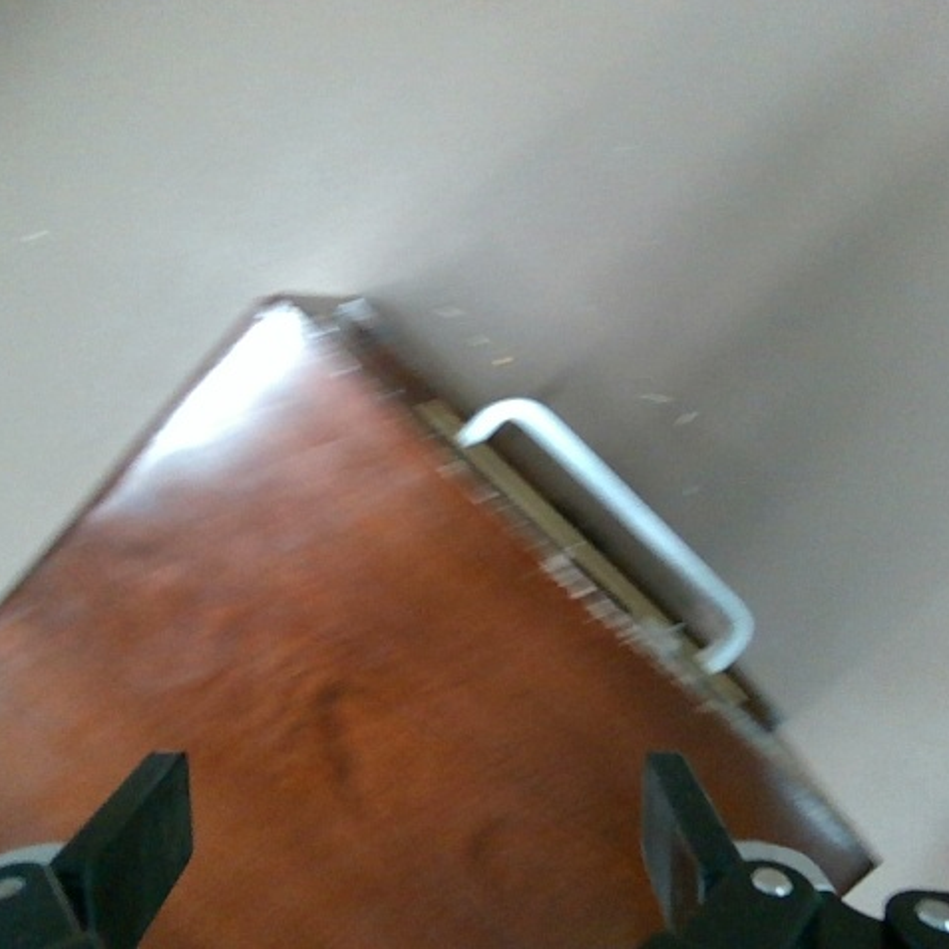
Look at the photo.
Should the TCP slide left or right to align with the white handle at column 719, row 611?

From what I can see, right.

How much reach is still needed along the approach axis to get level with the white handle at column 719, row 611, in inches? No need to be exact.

14 in more.

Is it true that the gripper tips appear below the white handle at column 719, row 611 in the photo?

Yes.

